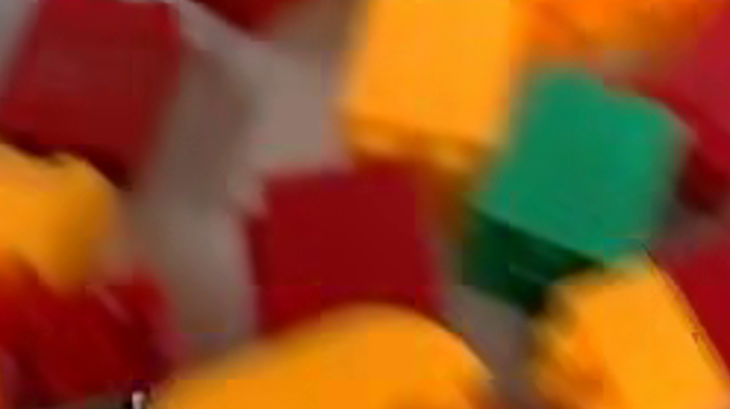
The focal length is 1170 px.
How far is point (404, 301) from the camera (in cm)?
19.3
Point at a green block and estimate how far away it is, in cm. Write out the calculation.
Location: (572, 198)
Edge pixels: (519, 305), (624, 94)
Apparent size = √((624 - 519)² + (305 - 94)²) = 236 px
Physical size ≈ 4.3 cm
Distance from the camera = focal length · physical size / apparent size = 1170 · 4.3 / 236 = 21.3 cm
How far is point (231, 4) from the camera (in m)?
0.236
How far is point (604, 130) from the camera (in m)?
0.208
